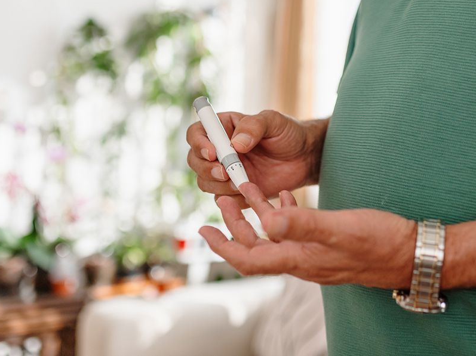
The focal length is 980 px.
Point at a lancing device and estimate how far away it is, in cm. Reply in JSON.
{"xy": [220, 141], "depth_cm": 100.2}
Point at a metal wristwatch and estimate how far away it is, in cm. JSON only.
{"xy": [426, 272], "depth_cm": 81.4}
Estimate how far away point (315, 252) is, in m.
0.79
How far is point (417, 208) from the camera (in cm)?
90.0
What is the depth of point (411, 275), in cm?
82.0
